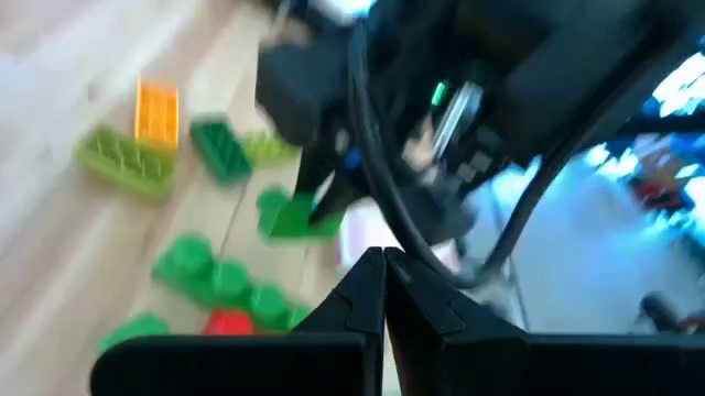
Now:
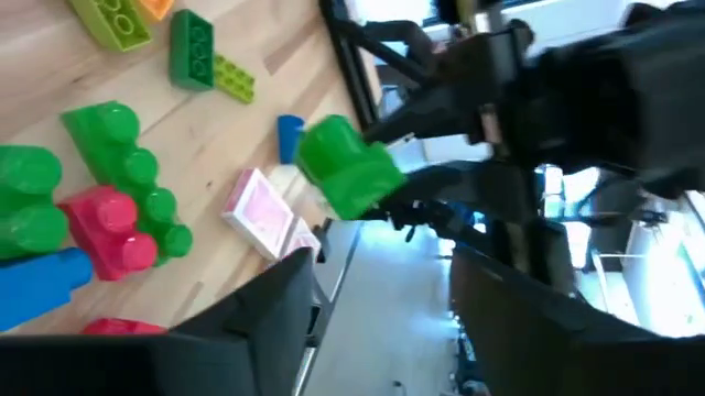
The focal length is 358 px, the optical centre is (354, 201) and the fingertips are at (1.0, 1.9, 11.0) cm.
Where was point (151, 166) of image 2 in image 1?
[240, 275]
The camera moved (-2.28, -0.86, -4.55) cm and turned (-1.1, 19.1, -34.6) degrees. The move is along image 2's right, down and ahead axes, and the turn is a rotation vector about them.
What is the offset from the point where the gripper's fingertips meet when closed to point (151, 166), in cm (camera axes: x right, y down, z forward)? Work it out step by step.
Match in image 1: (240, 275)
Lens distortion: small
With the camera's turn undone = (240, 275) rotated by (1.1, -19.1, 34.6) degrees = (68, 149)
Parallax in x = 68 - 151 = -83 px
Pixels from centre = 68 - 354 = -286 px
Depth = (focal length * move right - pixels from centre * move ahead) / parallax = (358 * (-2.28) - (-286) * (-4.55)) / (-83) = (-816.24 - 1301.3) / (-83) = -2117.54 / (-83) = 25.5 cm
Right of the camera = (x - centre x) * depth / focal length = (151 - 354) * 25.5 / 358 = -14.5 cm
Down from the camera = (y - centre y) * depth / focal length = (166 - 201) * 25.5 / 358 = -2.5 cm
From the fingertips = (right, down, depth) - fingertips = (-14.5, -2.5, 25.5) - (1.0, 1.9, 11.0) = (-15.5, -4.4, 14.5) cm
If I closed now, would that point be between the fingertips? no
